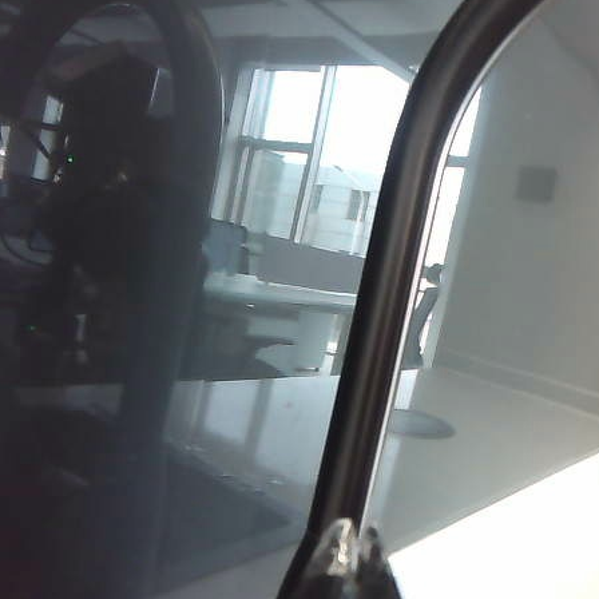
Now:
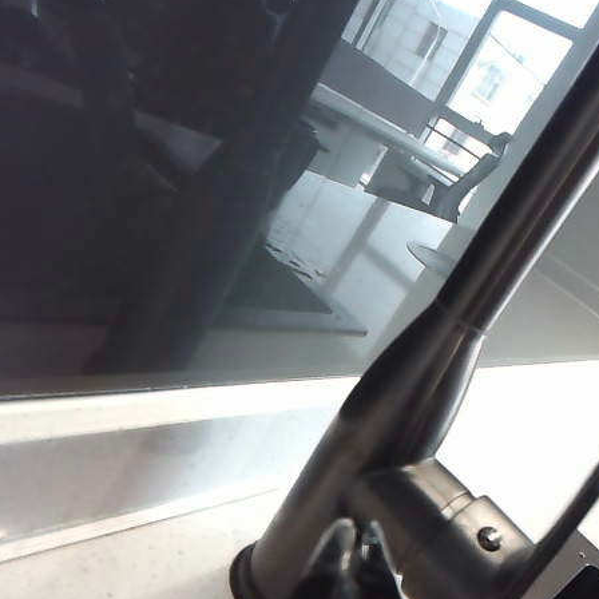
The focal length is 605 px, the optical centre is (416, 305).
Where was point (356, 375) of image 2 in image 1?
hidden
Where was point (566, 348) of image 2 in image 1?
[533, 464]
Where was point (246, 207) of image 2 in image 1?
[151, 484]
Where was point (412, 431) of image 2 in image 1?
out of view
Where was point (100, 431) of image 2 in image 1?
out of view
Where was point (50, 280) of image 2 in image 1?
out of view
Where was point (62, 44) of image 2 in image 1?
out of view
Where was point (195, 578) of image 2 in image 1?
out of view
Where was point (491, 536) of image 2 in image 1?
out of view
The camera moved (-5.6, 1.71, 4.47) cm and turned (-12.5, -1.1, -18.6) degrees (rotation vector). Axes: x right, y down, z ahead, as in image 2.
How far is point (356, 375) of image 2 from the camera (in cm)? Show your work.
In image 1: hidden, so can't triangulate
Depth by eye ~ 35.9 cm
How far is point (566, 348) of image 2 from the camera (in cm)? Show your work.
In image 1: (533, 464)
Lens distortion: small
Corrected for the turn = (533, 464) rotated by (12.5, 1.1, 18.6) degrees = (506, 360)
Disparity in x = 506 - 566 = -60 px
Pixels from centre = 506 - 416 = 90 px
Depth = (focal length * move right - pixels from centre * move ahead) / disparity = (605 * (-5.6) - 90 * 4.47) / (-60) = (-3388 - 402.3) / (-60) = -3790.3 / (-60) = 63.2 cm
